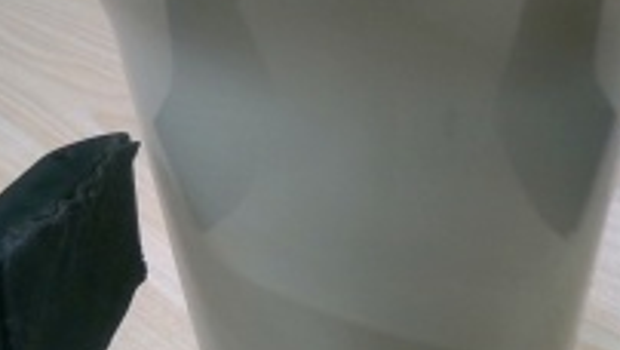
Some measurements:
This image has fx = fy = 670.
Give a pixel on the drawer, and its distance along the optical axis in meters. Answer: I don't see the drawer anywhere in the frame.
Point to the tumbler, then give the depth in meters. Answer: column 372, row 136, 0.075 meters
